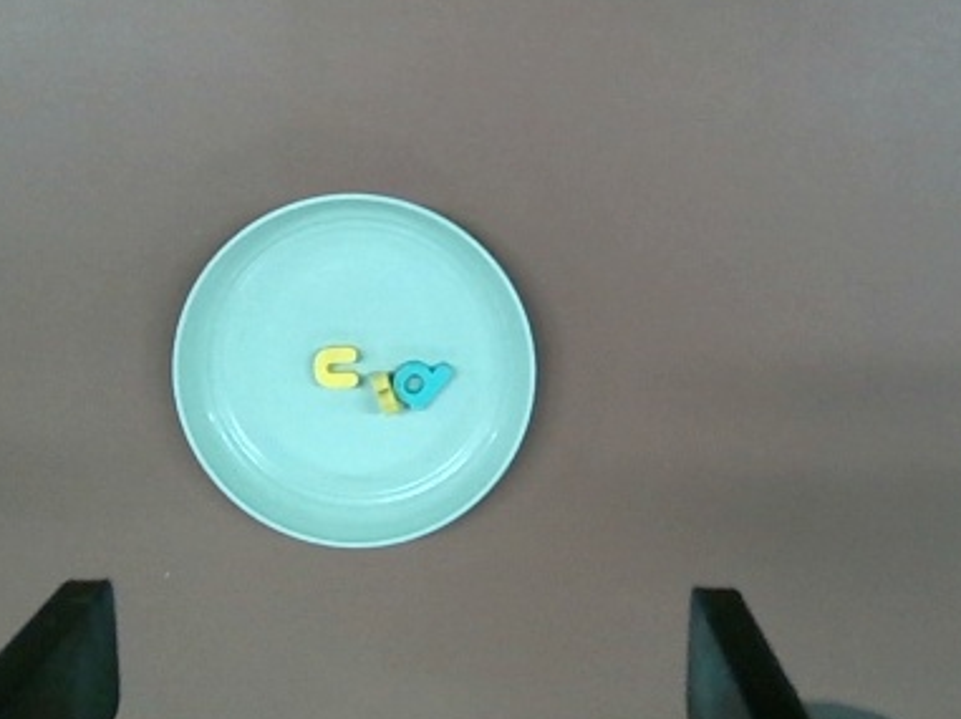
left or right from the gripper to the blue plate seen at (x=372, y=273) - Left
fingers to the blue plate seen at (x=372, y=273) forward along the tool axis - 39 cm
